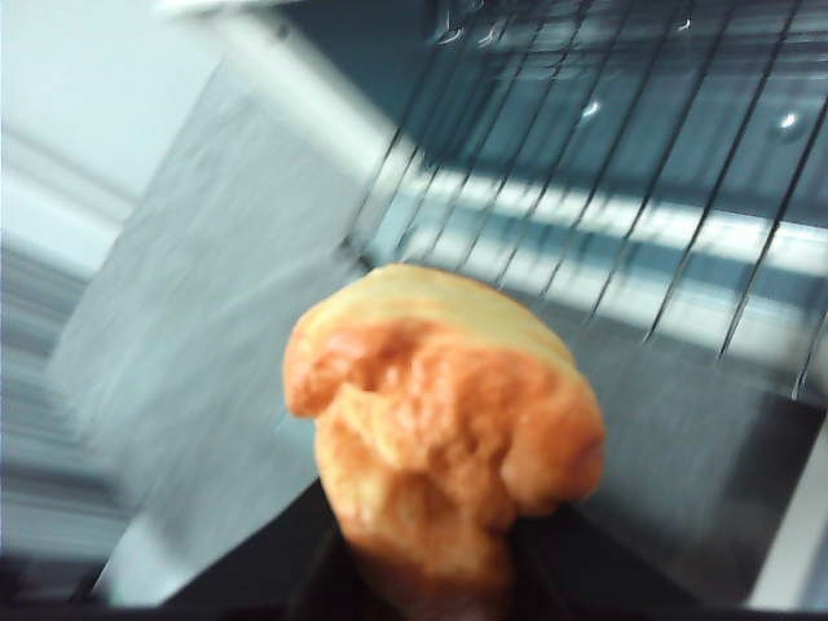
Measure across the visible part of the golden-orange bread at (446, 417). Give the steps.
Real span ≈ 5.0 cm
Edges: (378, 269), (508, 550)
Span in the image = √((508 − 378)² + (550 − 269)²) = 310 px
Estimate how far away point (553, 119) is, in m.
0.341
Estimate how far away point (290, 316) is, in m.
0.457
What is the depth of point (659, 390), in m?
0.268
